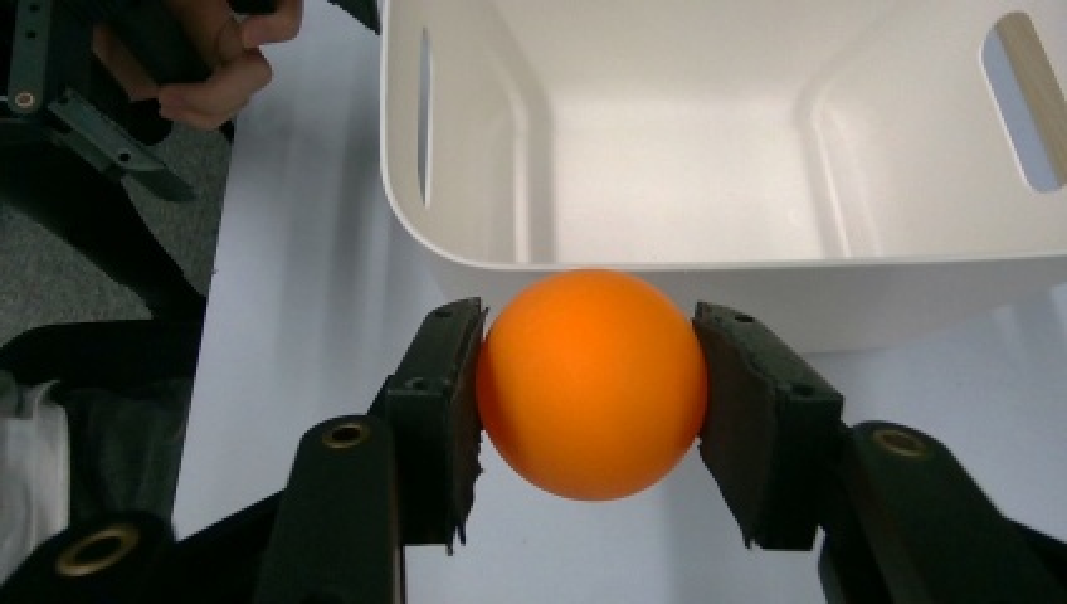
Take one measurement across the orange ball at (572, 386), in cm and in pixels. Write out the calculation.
Real size ≈ 3.2 cm
Edges: (479, 386), (705, 386)
Size in the image = 705 - 479 = 226 px
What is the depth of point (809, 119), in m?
0.34
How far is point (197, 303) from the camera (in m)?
0.56
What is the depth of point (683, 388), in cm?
7.3
